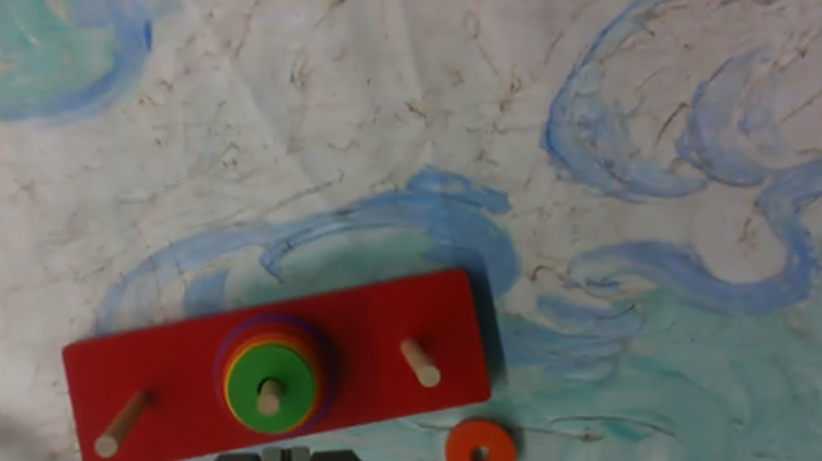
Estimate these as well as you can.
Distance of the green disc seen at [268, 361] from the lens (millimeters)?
Approximately 329 mm.
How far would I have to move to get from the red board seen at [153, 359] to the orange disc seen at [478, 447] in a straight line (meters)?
Approximately 0.147 m.
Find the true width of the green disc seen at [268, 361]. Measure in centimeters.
Approximately 3.5 cm.
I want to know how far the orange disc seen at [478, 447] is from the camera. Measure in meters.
Approximately 0.368 m.
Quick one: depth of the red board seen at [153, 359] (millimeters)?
Approximately 363 mm.
